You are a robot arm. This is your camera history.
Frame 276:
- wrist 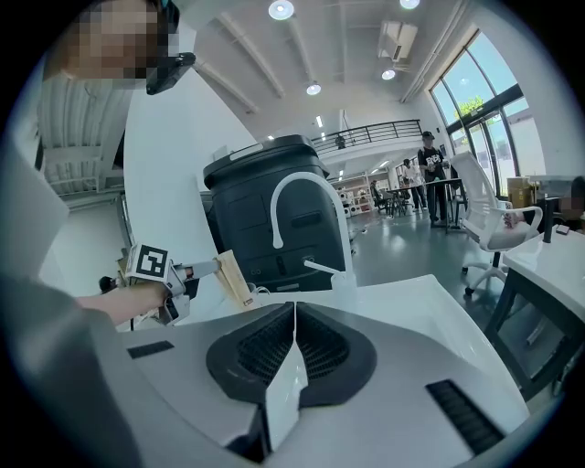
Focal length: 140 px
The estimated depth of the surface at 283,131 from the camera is four hundred sixty-six centimetres.
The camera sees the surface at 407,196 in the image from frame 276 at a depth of three hundred thirty-six centimetres.
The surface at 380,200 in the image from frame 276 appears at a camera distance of three hundred seventy-nine centimetres.
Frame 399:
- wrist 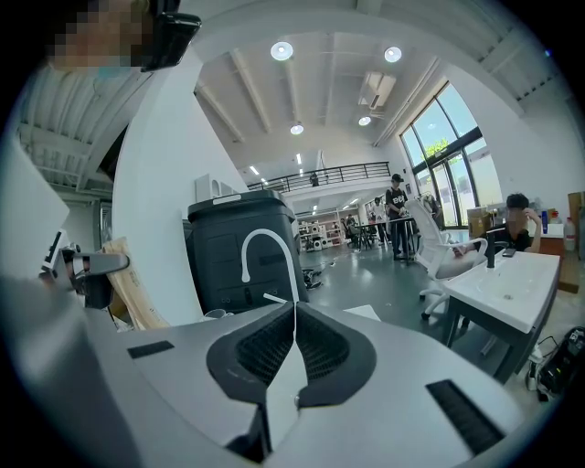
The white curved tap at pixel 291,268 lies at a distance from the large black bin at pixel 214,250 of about forty-three centimetres.
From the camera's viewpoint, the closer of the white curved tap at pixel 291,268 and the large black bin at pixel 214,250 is the white curved tap.
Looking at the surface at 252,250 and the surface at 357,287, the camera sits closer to the surface at 252,250.
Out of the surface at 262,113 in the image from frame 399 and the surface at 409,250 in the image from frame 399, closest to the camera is the surface at 409,250 in the image from frame 399.
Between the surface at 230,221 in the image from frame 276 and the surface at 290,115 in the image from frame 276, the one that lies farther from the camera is the surface at 290,115 in the image from frame 276.
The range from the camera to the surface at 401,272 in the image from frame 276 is one hundred fourteen centimetres.
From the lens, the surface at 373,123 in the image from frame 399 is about four hundred thirty-nine centimetres away.
